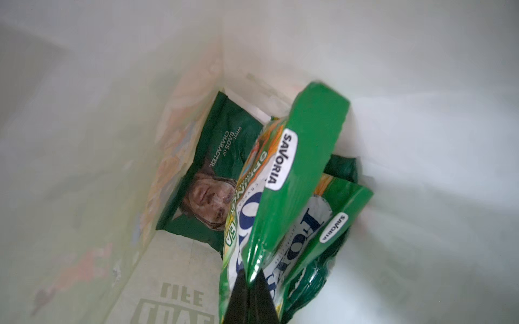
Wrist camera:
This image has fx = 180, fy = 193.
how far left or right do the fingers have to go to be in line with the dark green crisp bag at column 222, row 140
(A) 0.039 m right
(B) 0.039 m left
B

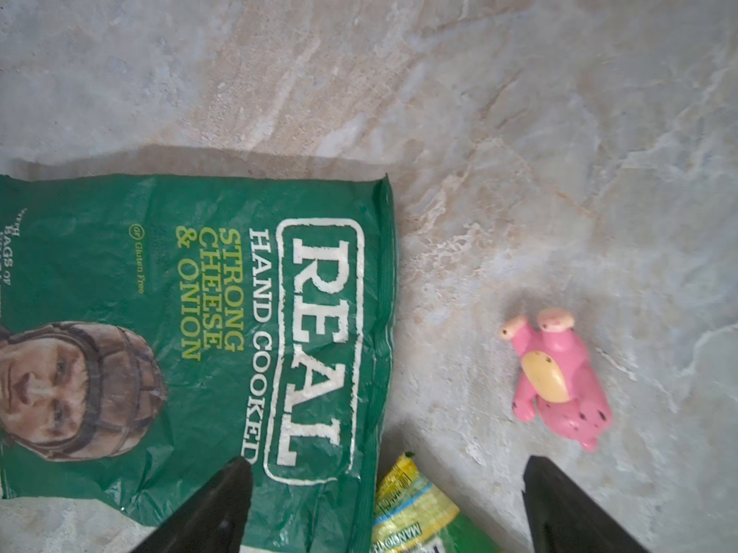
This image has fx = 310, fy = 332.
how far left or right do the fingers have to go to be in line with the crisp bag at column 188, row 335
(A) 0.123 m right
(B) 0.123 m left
B

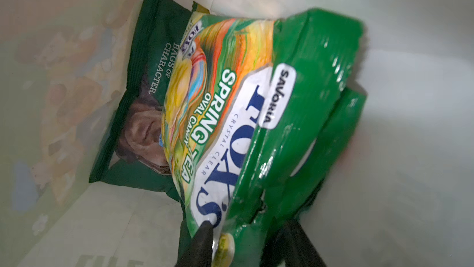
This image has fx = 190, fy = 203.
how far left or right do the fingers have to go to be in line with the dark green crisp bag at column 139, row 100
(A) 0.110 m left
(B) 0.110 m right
A

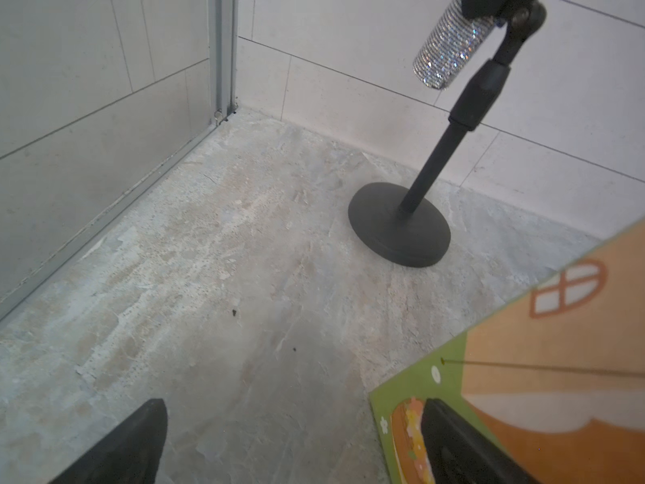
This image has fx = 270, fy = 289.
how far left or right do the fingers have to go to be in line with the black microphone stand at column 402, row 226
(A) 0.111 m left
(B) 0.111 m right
B

